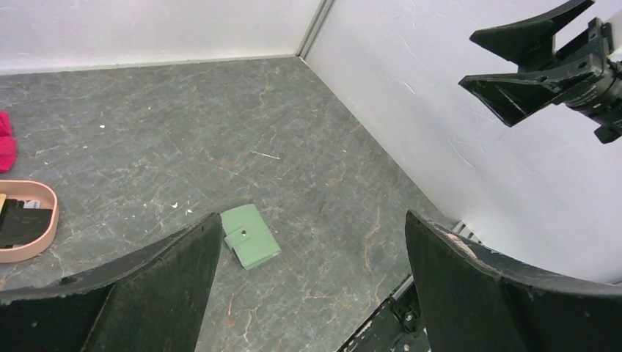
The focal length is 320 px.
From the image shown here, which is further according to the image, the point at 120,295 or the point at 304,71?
the point at 304,71

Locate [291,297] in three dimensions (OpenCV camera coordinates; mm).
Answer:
(-42, 203, 535)

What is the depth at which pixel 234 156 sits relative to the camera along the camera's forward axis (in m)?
0.661

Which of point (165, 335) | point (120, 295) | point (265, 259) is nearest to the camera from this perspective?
point (120, 295)

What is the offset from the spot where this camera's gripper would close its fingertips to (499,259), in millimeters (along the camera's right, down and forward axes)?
(53, 4, -62)

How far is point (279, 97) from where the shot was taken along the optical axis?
2.791ft

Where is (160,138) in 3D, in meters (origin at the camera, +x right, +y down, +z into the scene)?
(-0.299, -0.075, 0.605)

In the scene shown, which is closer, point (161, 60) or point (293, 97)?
point (161, 60)

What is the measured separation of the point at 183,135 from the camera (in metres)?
0.634

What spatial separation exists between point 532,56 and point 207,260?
461mm

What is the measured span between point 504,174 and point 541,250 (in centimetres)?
20.8

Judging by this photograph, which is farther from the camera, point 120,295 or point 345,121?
point 345,121

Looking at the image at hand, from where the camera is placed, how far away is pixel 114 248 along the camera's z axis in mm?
458

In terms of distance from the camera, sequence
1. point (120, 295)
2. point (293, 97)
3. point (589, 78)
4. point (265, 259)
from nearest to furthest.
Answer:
point (120, 295) → point (589, 78) → point (265, 259) → point (293, 97)

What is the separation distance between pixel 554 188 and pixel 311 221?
0.553m

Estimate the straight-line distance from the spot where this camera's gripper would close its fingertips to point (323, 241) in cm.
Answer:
49.7

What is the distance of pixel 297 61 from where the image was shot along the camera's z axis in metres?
1.005

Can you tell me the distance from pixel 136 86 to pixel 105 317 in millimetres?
709

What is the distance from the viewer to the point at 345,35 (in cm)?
94.8

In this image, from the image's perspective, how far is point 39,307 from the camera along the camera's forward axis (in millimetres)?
50

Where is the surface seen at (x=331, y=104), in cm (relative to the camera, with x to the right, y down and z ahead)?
(4.7, -21.6, 94.4)

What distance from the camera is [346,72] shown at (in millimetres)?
983

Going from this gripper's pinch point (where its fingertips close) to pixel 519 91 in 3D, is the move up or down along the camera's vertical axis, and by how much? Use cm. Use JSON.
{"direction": "up", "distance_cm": 11.3}

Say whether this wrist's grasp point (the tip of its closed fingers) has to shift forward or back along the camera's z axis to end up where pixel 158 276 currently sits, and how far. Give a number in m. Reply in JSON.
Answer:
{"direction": "back", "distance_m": 0.062}

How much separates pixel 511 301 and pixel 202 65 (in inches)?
33.31

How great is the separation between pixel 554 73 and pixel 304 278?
462mm

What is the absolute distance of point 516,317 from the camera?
6.5cm
